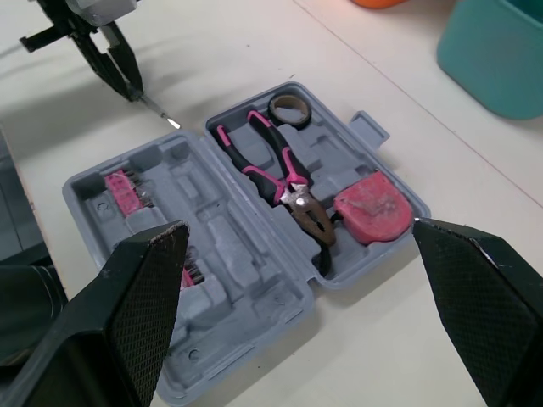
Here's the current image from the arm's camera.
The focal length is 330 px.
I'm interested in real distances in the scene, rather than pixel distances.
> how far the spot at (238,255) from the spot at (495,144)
29.9 cm
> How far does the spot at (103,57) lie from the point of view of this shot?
31.0 cm
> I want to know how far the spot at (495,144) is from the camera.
34.7 cm
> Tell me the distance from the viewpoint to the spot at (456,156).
33.5 cm
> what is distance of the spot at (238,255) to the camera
25.4 cm
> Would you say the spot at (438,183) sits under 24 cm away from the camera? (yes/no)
no
